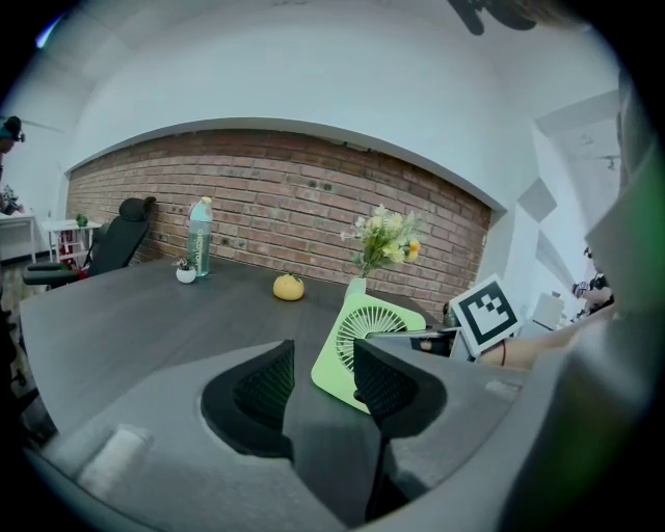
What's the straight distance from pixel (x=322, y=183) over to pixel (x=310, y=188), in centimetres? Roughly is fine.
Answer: 6 centimetres
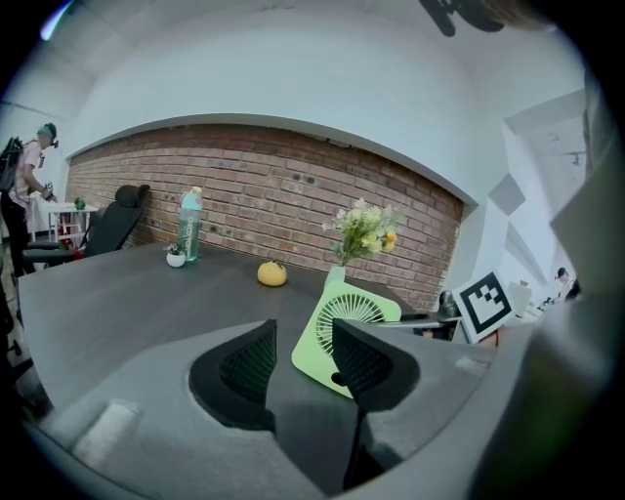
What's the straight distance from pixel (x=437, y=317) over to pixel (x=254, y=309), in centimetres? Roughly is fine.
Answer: 37 centimetres
